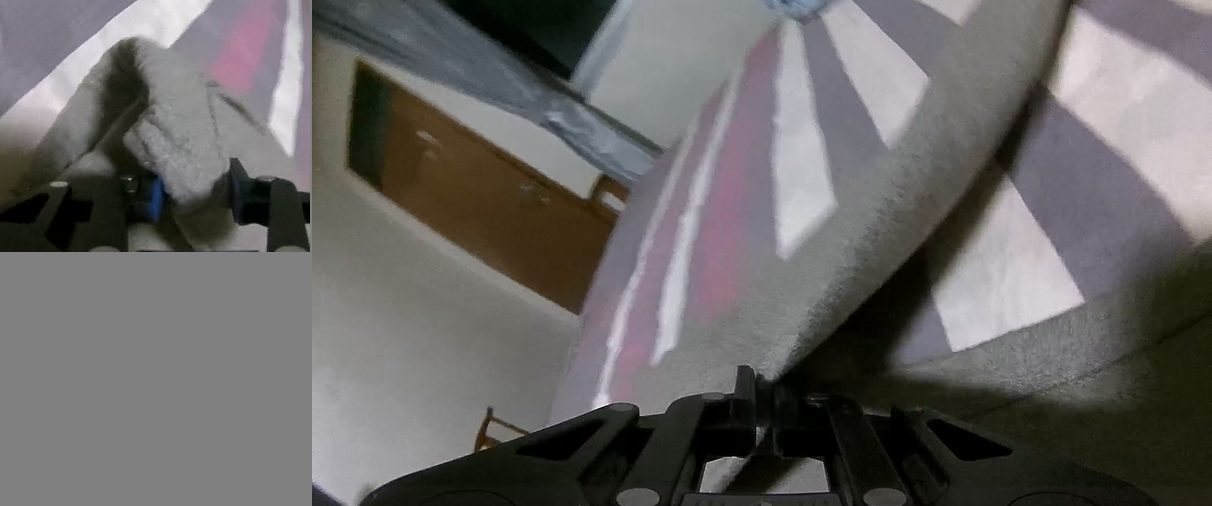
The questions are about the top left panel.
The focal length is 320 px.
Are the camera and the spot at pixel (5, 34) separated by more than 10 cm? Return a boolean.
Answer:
True
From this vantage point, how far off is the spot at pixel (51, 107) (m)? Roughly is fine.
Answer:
0.18 m.
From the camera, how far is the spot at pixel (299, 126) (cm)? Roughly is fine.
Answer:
43 cm.
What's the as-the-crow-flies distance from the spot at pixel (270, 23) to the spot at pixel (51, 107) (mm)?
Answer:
448 mm.
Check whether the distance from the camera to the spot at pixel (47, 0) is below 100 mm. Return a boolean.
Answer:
False
